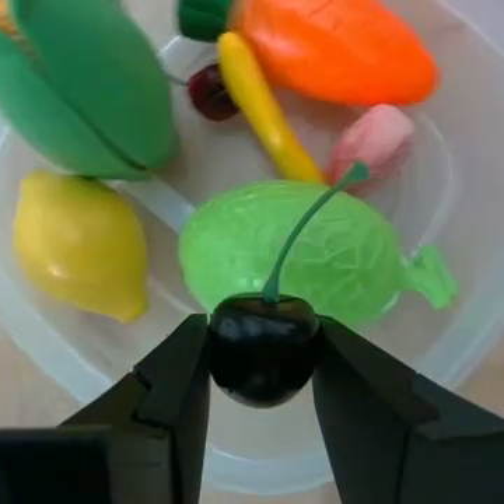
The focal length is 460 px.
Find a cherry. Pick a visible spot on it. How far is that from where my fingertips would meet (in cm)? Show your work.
Where the fingertips would meet: at (258, 335), depth ≈ 11.0 cm
Cherry: at (207, 93), depth ≈ 18.0 cm
Forward = object depth - fingertip depth = 18.0 - 11.0 = 7.0 cm
Right of the fingertips ≈ -1.4 cm
Down from the fingertips ≈ -8.4 cm
Distance = √(forward² + right² + down²) = √(7.0² + (-1.4)² + (-8.4)²) = 11.0 cm
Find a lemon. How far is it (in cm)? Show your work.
Position in the image: (80, 247)
Edges: (14, 233), (146, 257)
Apparent size = √((146 - 14)² + (257 - 233)²) = 134 px
Real size ≈ 5.2 cm
Distance = focal length × real size / apparent size = 460 × 5.2 / 134 = 17.9 cm
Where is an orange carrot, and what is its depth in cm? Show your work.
Position in the image: (339, 49)
Edges: (255, 52), (426, 52)
Apparent size = 426 - 255 = 171 px
Real size ≈ 6.2 cm
Distance = focal length × real size / apparent size = 460 × 6.2 / 171 = 16.7 cm
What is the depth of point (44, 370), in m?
0.214
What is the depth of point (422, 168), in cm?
19.2
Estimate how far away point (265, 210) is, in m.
0.157
